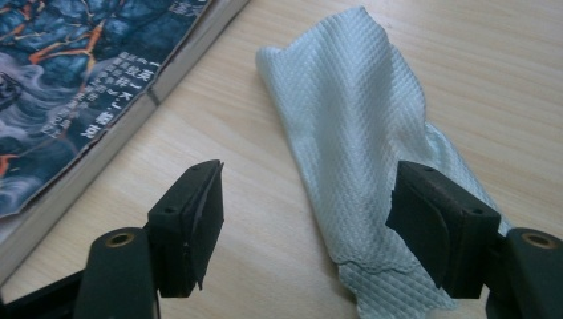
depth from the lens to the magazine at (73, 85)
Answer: About 161 mm.
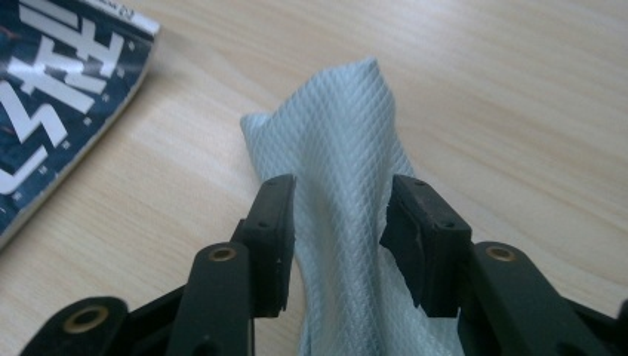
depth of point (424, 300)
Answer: About 73 mm.
